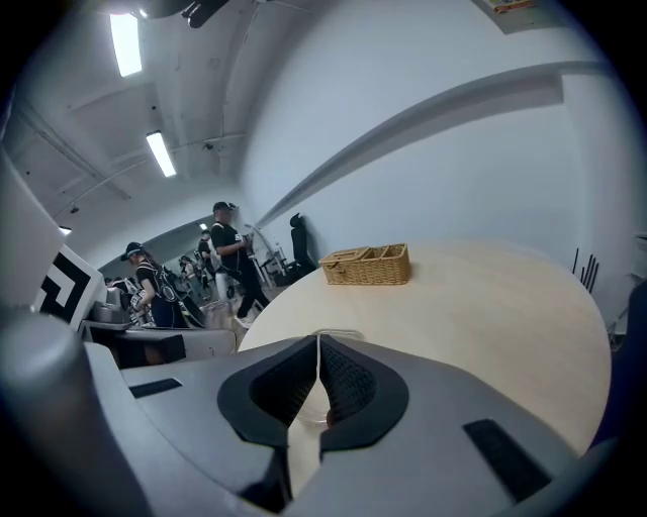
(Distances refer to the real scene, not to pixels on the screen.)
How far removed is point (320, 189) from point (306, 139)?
1.754 ft

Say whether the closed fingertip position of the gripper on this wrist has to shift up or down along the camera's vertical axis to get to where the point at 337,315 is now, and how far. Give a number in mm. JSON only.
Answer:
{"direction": "down", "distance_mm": 101}

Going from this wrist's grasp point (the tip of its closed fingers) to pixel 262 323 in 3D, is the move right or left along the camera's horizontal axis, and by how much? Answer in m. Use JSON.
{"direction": "left", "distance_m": 0.199}

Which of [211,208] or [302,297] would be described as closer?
[302,297]

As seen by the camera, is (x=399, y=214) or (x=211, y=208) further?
(x=211, y=208)

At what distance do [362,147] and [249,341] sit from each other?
142.8 cm

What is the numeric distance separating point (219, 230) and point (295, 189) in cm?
101.5

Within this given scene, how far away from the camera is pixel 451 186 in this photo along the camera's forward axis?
738 mm

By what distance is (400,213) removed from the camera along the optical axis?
1.083 m

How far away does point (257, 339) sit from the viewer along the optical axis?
0.391m

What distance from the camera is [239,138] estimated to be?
218.8 cm

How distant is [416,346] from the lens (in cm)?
22.1

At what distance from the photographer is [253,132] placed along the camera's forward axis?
1.869 metres

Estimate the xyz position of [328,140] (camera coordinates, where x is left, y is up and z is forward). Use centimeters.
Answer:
(-3.8, 100.3, 110.9)

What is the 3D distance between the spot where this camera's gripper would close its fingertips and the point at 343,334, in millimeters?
189

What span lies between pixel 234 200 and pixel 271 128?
2199 millimetres

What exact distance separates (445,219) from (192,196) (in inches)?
169.79

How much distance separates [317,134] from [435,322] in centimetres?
155.5

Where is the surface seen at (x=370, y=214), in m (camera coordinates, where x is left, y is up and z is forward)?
(-0.415, 0.391, 1.290)

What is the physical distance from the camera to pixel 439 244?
0.564 metres

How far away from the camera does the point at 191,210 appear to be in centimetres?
266.3

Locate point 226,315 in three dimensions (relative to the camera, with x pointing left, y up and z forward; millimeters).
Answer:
(1711, -1010, 2351)

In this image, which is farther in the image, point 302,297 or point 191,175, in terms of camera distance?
point 191,175

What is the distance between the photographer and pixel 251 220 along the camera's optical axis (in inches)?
132.72

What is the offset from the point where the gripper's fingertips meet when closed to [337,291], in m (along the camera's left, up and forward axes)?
(-0.054, -0.061, 0.416)

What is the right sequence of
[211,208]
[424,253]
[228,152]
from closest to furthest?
1. [424,253]
2. [228,152]
3. [211,208]

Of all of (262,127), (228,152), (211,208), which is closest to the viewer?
(262,127)
